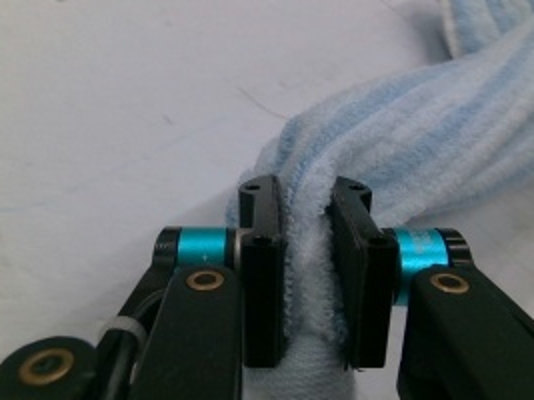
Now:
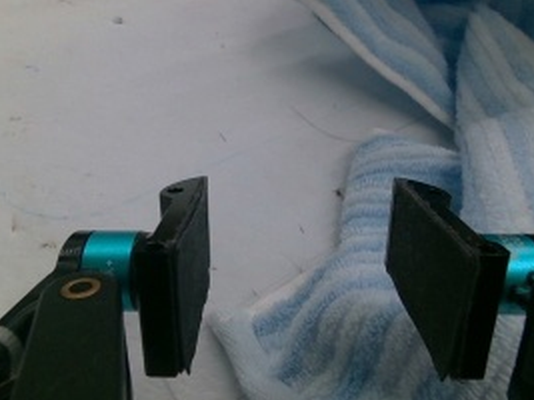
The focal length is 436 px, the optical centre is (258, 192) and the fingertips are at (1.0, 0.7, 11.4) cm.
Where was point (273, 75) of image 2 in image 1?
[220, 54]
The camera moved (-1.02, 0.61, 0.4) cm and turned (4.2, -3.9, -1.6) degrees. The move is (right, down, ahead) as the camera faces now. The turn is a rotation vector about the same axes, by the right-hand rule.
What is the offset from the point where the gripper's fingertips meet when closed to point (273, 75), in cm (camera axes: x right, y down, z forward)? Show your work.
Same point in image 1: (220, 54)
Lens distortion: small
With the camera's turn undone = (220, 54) rotated by (-4.2, 3.9, 1.6) degrees = (254, 88)
Parallax in x = 254 − 273 = -19 px
Pixels from centre = 254 − 258 = -4 px
Depth = (focal length × move right − pixels from centre × move ahead) / parallax = (436 × (-1.02) − (-4) × 0.4) / (-19) = (-444.72 − (-1.6)) / (-19) = -443.12 / (-19) = 23.3 cm
Right of the camera = (x − centre x) × depth / focal length = (273 − 258) × 23.3 / 436 = 0.8 cm
Down from the camera = (y − centre y) × depth / focal length = (75 − 192) × 23.3 / 436 = -6.3 cm
From the fingertips = (right, down, depth) − fingertips = (0.8, -6.3, 23.3) − (1.0, 0.7, 11.4) = (-0.2, -7.0, 11.9) cm
If I closed now, would that point be between the fingertips? no
